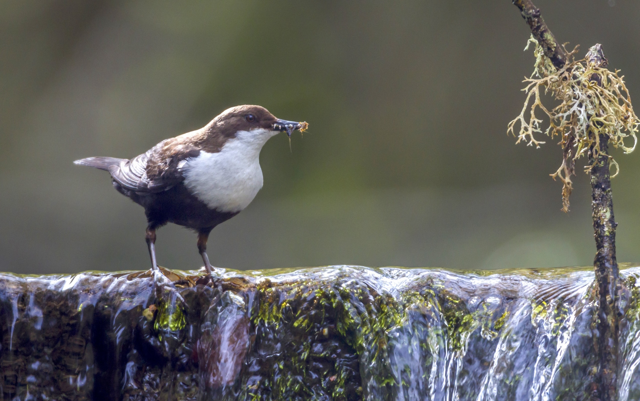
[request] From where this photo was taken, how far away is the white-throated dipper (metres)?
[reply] 0.586
